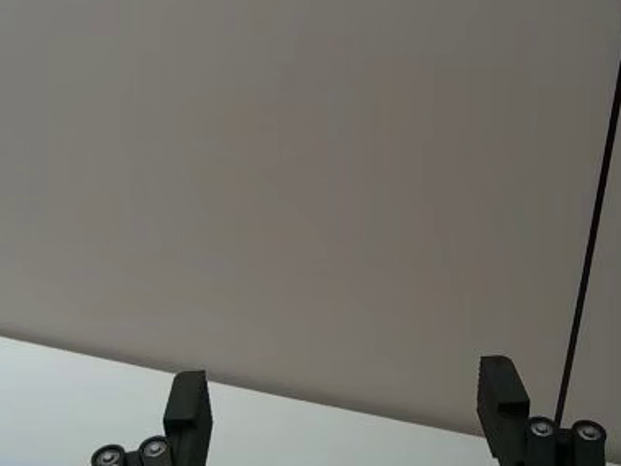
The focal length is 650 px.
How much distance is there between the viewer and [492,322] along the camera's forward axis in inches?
16.07

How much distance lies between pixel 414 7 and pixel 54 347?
42.3cm

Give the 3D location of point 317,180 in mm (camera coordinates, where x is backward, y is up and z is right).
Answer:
(-418, 34, 5)

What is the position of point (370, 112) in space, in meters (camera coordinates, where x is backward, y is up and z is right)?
(-0.388, 0.074, 0.036)

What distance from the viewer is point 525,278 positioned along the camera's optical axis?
0.39 metres

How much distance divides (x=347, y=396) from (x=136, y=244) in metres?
0.20

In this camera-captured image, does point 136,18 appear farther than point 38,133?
No

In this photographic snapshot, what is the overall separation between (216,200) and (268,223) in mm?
42

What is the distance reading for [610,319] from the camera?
0.38 metres

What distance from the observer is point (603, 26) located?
324 millimetres

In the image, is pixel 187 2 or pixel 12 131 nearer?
pixel 187 2

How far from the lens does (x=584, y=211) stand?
36.1 cm

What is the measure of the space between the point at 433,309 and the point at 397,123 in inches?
4.92

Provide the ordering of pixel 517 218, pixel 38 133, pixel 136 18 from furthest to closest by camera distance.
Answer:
pixel 38 133 > pixel 136 18 > pixel 517 218

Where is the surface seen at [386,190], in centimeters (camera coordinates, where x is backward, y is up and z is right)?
(-40.3, 2.7, 4.8)

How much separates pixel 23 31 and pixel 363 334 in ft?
1.07

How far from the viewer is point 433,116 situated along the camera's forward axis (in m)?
0.38

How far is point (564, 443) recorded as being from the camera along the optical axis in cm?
13.9

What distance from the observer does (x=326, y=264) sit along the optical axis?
44.0 cm

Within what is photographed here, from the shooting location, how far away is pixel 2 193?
53.2 centimetres

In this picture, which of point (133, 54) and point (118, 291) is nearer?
point (133, 54)

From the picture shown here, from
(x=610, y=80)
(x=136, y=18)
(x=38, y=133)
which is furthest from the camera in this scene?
(x=38, y=133)

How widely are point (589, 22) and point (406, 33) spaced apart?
3.84 inches
